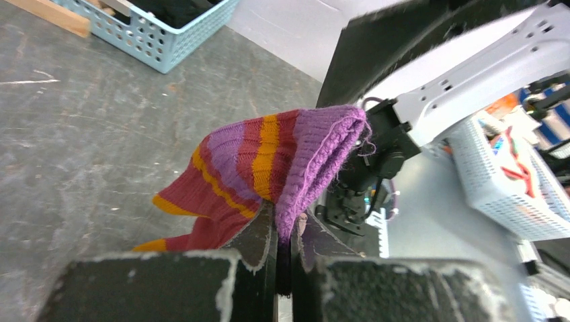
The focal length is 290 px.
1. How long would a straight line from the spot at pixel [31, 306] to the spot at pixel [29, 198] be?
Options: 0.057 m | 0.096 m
0.096 m
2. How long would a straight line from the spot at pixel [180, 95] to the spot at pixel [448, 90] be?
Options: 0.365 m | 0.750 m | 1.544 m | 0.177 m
0.365 m
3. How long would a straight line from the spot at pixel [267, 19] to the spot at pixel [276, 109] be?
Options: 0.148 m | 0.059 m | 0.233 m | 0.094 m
0.233 m
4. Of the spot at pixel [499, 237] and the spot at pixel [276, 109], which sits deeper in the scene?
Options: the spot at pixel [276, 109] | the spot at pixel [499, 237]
the spot at pixel [499, 237]
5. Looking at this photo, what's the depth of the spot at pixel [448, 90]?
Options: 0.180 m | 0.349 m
0.349 m
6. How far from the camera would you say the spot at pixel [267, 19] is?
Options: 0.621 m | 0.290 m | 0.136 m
0.621 m
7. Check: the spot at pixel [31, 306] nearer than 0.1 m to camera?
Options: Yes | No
No
